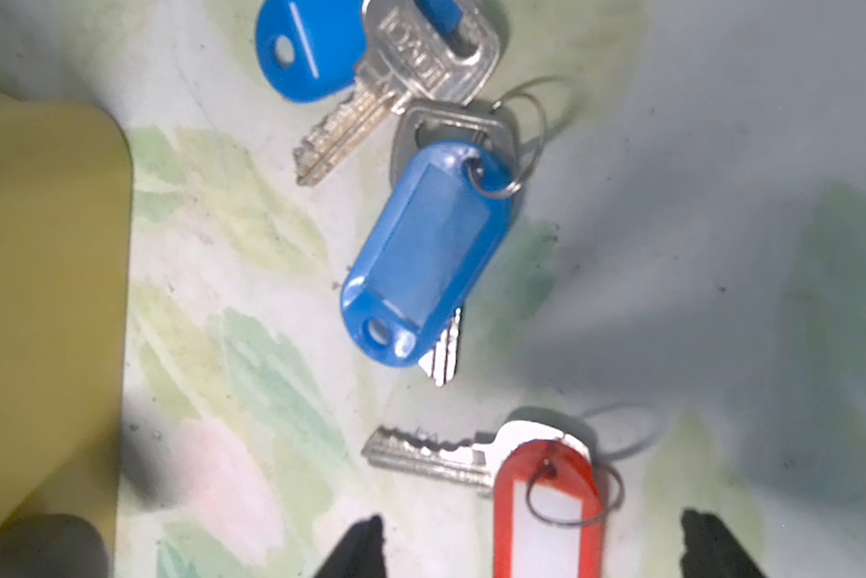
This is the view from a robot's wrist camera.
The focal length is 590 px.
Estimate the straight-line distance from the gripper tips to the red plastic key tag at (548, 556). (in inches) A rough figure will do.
1
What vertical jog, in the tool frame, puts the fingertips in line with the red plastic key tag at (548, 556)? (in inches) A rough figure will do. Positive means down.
1
